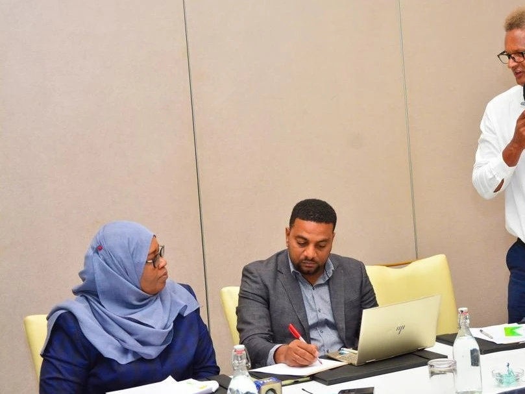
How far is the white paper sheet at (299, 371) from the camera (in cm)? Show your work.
Edge pixels: (252, 371), (343, 362)
Physical span ~ 28.9 cm
Span in pixels = sqrt((343 - 252)**2 + (371 - 362)**2) = 91 px
Focal length ~ 690 px
Distance = focal length * physical span / span in pixels = 690 * 28.9 / 91 = 219.1 cm
